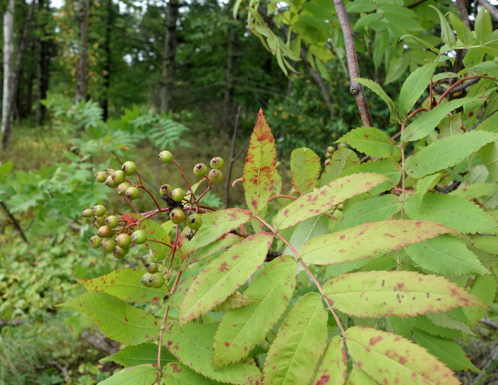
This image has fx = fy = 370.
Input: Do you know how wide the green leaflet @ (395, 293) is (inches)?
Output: 0.7 inches
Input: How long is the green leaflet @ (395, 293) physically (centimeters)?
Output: 6.7 centimeters
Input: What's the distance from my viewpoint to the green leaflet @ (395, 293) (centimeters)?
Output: 15.8 centimeters
